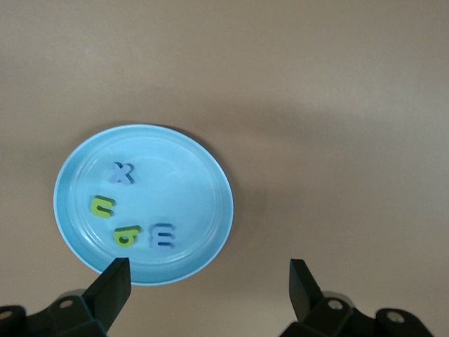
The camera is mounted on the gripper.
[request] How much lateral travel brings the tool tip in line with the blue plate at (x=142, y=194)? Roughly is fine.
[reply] left 0.09 m
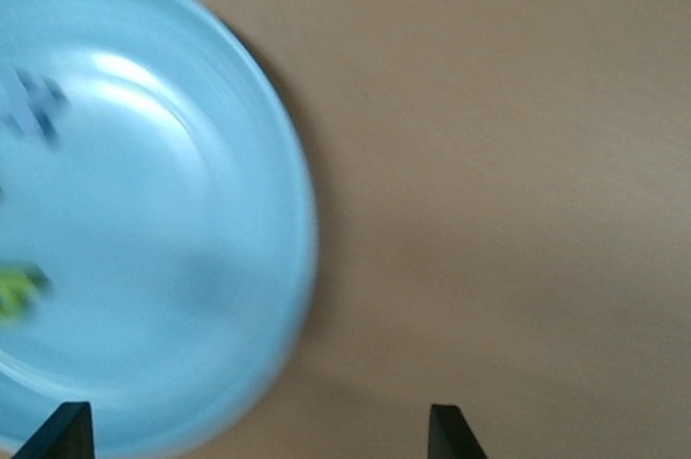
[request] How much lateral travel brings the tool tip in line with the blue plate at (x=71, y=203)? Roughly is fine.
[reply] left 0.08 m
